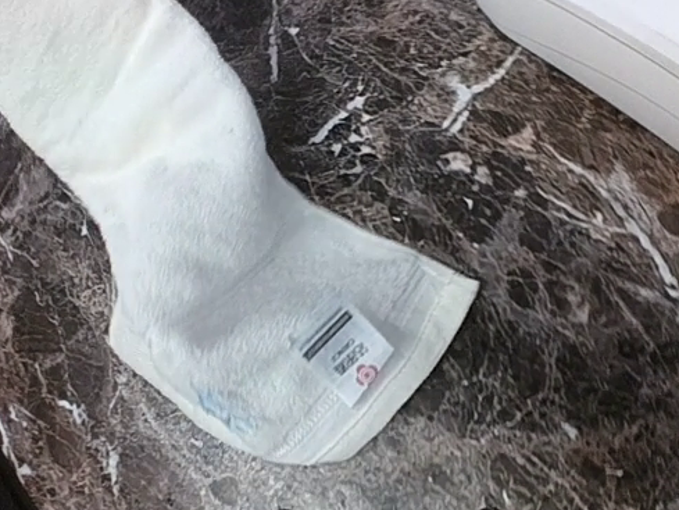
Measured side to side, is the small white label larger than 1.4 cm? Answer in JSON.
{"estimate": true}
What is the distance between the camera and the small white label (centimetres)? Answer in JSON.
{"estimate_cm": 19.7}
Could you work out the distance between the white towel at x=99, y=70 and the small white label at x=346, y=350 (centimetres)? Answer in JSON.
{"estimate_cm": 17.8}
